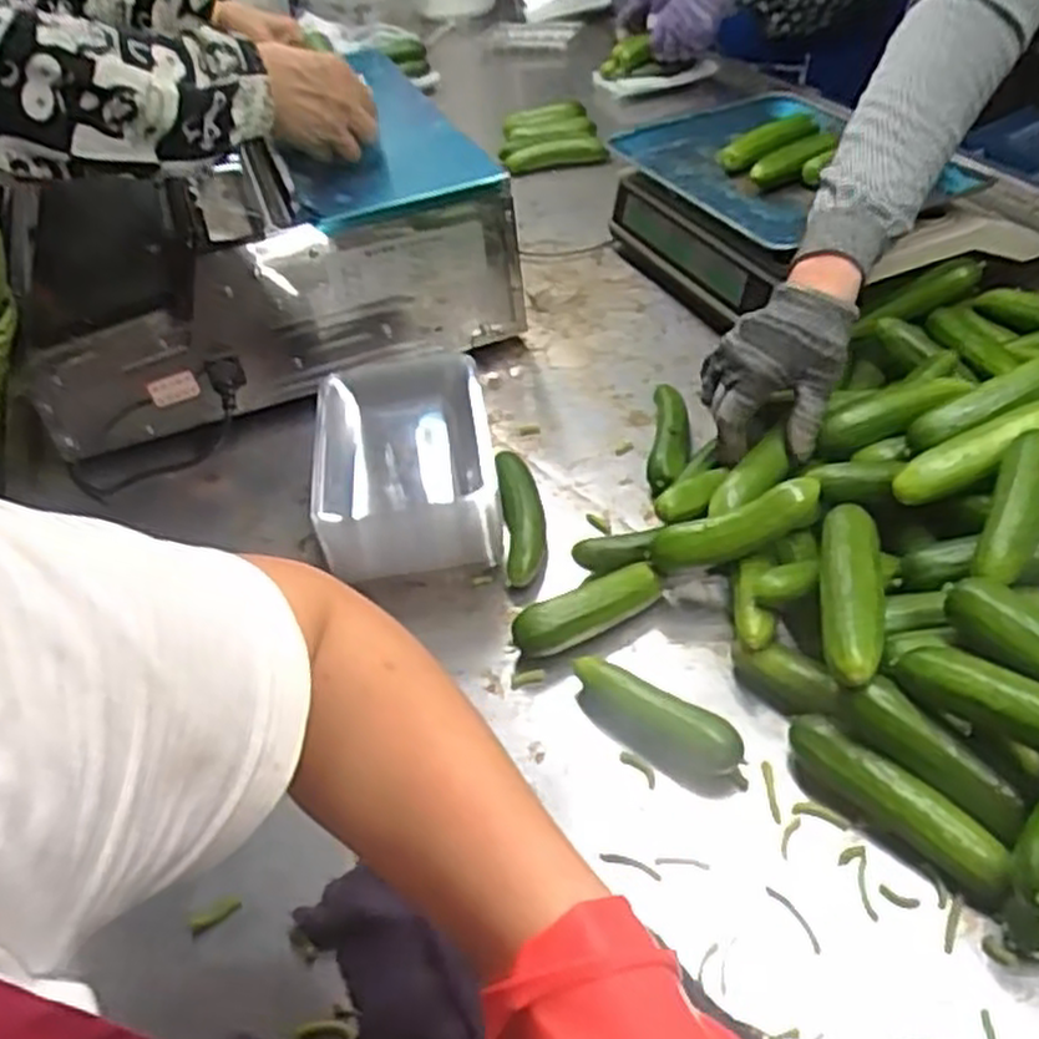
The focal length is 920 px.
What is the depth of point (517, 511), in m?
0.697
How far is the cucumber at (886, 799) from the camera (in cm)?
50.5
